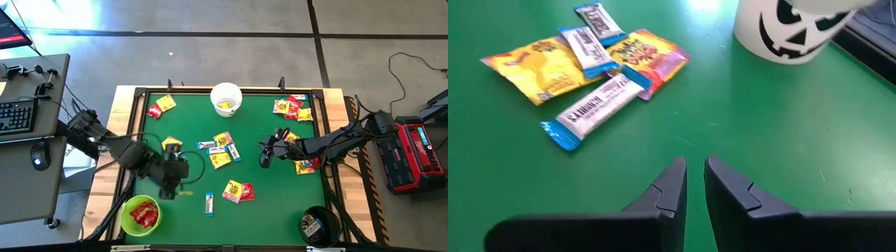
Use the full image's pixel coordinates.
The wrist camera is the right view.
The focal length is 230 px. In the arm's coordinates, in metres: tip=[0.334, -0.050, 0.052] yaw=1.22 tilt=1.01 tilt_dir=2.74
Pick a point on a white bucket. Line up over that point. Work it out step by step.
White bucket: at (791, 31)
Going straight down, the gripper lands at: (684, 206)
Gap right in the image ≈ 0.107 m
Gap up in the image ≈ 0.167 m
Image right, in the arm's axes = (cos(yaw), sin(yaw)) = (cos(1.22), sin(1.22)) = (0.344, 0.939)
Image up, in the arm's axes = (-sin(yaw), cos(yaw)) = (-0.939, 0.344)
Move = gap right × image right + gap up × image up = 0.107 × (0.344, 0.939) + 0.167 × (-0.939, 0.344) = (-0.120, 0.158) m
New position = tip + move = (0.334, -0.050) + (-0.120, 0.158) = (0.214, 0.108) m
Length of the move = √((-0.120)² + 0.158²) = 0.198 m
Lined up to begin with (within 0.02 m)? 0.198 ≥ 0.02, so no
